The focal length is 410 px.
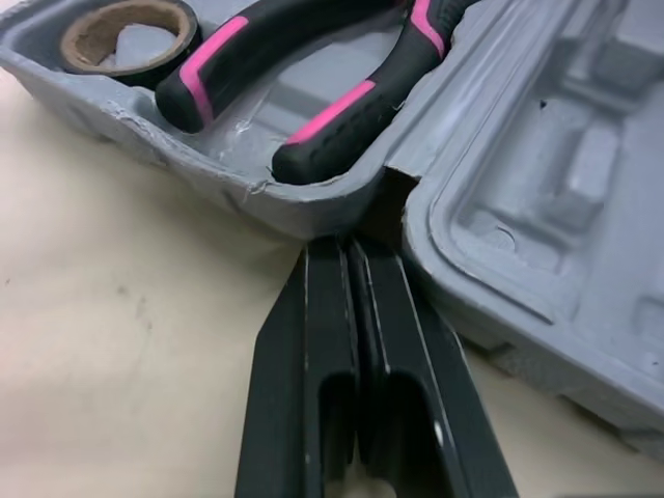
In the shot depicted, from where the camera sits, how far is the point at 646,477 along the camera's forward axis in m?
0.074

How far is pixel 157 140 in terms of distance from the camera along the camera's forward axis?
0.098 metres

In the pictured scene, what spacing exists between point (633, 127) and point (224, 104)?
0.370 ft

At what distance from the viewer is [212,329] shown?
9.3 centimetres

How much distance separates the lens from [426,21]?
0.374 ft

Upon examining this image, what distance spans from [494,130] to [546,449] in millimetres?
65

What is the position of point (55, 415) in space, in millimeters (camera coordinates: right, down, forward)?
(-59, 35, 85)

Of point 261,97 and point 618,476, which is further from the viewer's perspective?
point 261,97

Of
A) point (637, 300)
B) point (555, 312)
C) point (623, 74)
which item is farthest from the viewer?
point (623, 74)

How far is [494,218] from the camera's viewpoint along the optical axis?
3.71 inches

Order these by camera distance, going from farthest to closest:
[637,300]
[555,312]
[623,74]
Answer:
[623,74]
[637,300]
[555,312]

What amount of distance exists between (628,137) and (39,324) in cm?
16.1

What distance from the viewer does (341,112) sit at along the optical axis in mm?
93

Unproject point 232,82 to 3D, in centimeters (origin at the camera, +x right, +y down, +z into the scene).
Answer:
(-2.7, -4.5, 11.0)

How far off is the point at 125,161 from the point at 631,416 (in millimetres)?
128

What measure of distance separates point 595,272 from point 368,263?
0.180 feet

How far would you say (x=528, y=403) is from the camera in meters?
0.080

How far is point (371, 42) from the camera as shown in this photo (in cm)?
12.6

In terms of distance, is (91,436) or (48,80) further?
(48,80)

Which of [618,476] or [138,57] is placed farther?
[138,57]

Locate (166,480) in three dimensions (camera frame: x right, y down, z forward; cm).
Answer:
(-3.2, 4.5, 7.8)

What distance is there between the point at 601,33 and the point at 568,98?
20 mm

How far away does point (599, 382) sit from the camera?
6.3 cm
